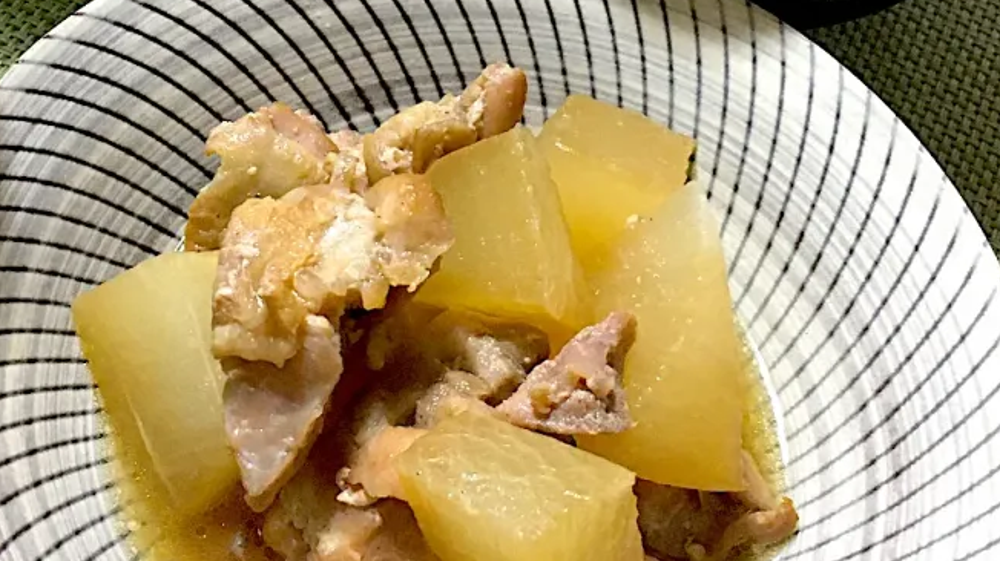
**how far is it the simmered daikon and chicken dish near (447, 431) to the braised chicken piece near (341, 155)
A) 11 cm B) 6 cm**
B

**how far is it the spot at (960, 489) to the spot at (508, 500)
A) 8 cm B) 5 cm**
A

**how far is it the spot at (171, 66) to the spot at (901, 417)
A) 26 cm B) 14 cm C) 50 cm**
B

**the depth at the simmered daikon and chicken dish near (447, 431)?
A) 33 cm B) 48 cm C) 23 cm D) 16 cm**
A

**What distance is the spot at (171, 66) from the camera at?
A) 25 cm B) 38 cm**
B

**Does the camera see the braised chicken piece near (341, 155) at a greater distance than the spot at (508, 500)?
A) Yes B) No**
A

